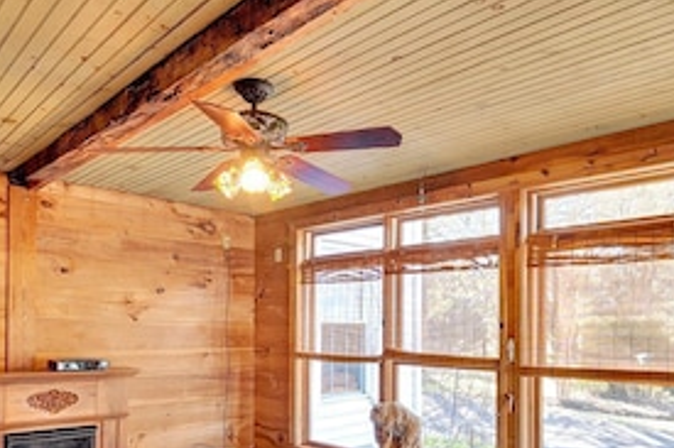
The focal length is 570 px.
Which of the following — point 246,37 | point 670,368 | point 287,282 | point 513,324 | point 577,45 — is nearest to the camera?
point 246,37

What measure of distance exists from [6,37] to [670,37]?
2488 mm

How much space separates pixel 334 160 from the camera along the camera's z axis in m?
3.79

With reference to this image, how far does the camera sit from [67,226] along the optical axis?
14.5 ft

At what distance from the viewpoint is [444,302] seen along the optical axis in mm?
4020

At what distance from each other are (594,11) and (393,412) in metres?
2.31

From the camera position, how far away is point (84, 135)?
3090 millimetres

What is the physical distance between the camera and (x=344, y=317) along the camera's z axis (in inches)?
187

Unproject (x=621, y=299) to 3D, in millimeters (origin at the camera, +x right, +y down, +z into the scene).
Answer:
(1600, 463, 3201)

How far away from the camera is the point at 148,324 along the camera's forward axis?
15.4 feet

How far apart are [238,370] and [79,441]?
1631 mm

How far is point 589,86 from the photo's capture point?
8.92 ft

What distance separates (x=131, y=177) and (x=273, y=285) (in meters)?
1.66

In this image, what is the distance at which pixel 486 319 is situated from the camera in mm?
3744

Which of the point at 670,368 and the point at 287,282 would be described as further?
the point at 287,282

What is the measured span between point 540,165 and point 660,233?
0.81 m

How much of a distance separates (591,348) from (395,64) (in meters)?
2.01

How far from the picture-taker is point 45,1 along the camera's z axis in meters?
1.99

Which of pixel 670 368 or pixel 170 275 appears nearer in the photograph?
pixel 670 368

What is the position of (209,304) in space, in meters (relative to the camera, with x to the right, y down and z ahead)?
(-1.18, 0.79, 5.12)

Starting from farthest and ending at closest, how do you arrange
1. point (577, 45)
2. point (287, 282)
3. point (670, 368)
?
1. point (287, 282)
2. point (670, 368)
3. point (577, 45)

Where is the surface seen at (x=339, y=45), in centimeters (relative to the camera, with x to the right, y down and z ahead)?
(0, -66, 233)

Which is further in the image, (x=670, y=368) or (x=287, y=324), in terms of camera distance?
(x=287, y=324)
